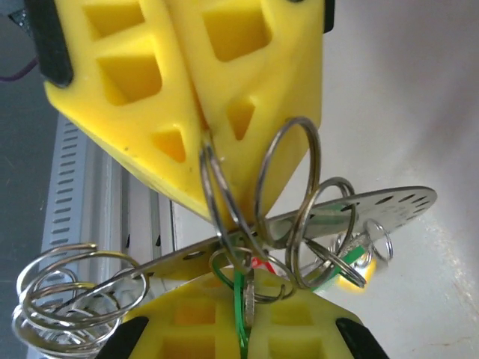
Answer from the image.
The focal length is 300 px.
In this image, the depth of the green-tagged key at (239, 299) is roughly 70 mm.
